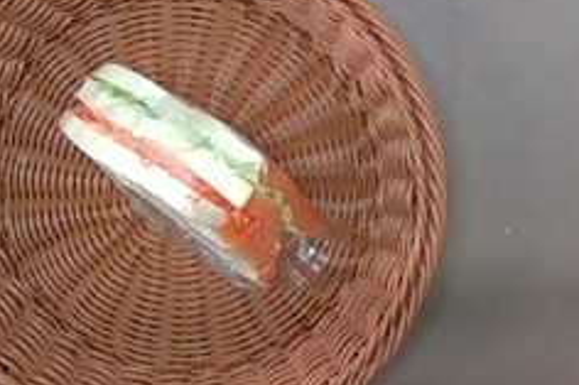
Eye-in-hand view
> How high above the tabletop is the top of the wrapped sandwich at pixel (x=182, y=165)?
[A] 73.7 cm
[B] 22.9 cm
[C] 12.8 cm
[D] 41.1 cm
[C]
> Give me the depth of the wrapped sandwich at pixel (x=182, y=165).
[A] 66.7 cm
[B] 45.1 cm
[B]
